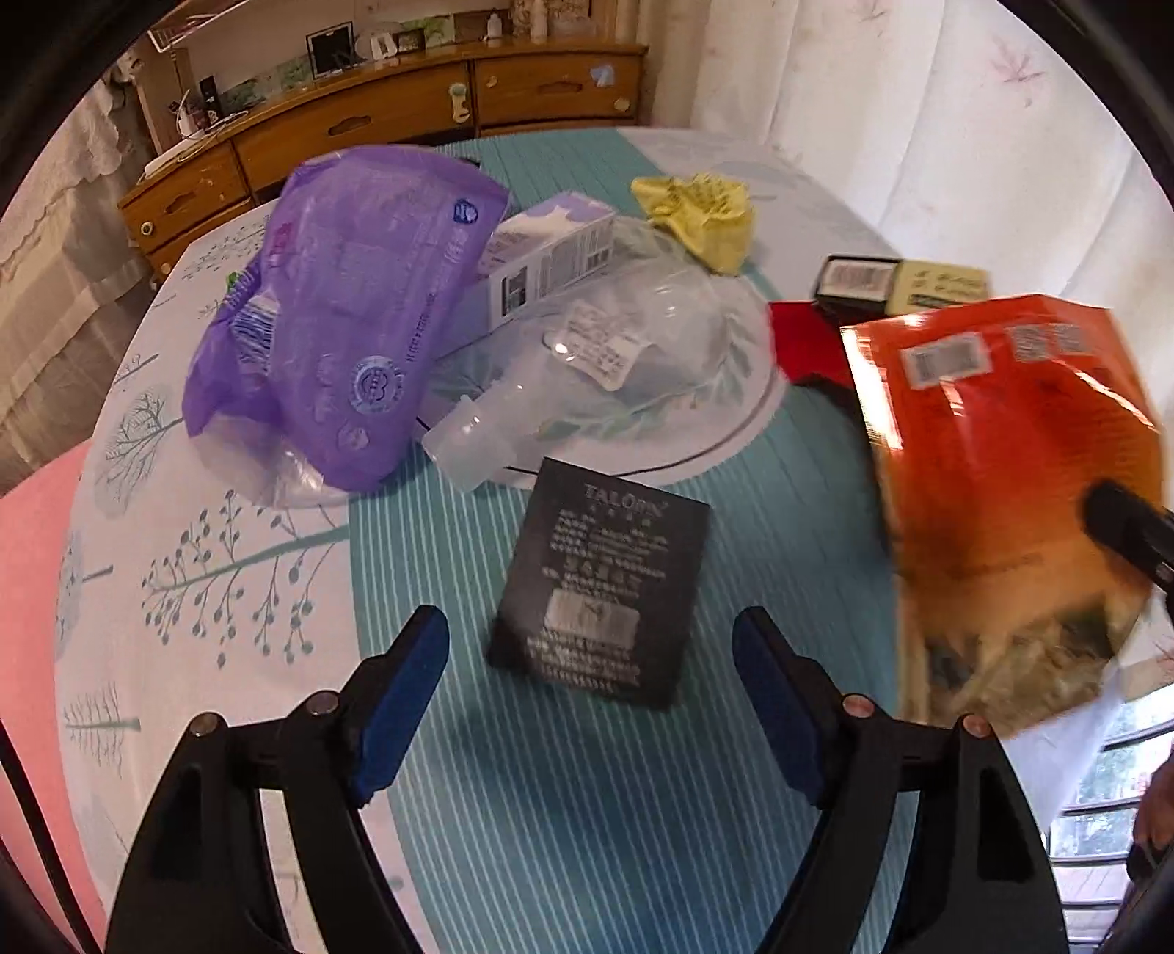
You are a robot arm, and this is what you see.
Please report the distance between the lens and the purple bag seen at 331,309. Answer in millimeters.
122 mm

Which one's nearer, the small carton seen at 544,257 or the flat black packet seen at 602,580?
the flat black packet

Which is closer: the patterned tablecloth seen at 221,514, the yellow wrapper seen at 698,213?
the patterned tablecloth

